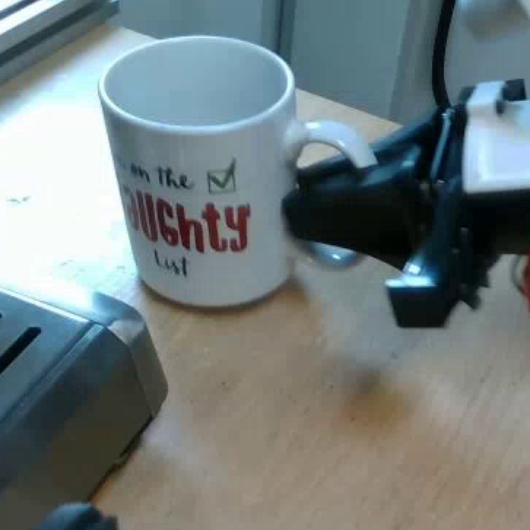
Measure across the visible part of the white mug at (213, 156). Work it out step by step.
Actual span ≈ 10.4 cm
Endpoints: (130, 241), (292, 77)
Span in the image = sqrt((292 - 130)^2 + (241 - 77)^2) = 231 px
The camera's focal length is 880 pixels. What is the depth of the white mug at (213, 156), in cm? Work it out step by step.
Distance from the camera = focal length * actual span / span in the image = 880 * 10.4 / 231 = 39.6 cm
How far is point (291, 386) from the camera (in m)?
0.401
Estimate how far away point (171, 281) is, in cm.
41.0
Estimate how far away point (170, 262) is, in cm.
40.1
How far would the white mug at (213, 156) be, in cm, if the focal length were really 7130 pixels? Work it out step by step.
Distance from the camera = focal length * actual span / span in the image = 7130 * 10.4 / 231 = 321.0 cm
